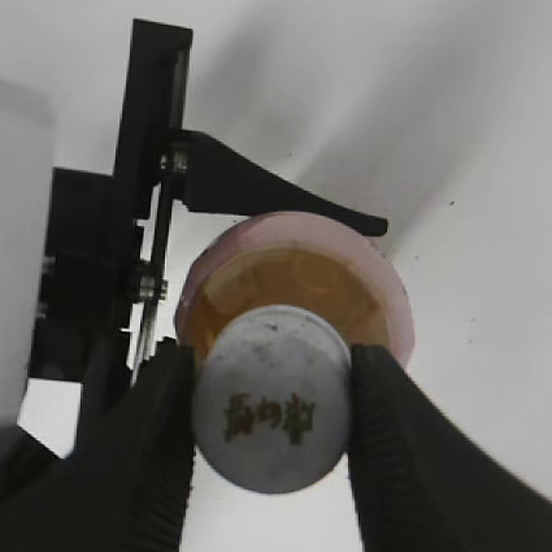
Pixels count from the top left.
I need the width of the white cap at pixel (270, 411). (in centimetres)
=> about 2.3 cm
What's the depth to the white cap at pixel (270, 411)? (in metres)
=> about 0.094 m
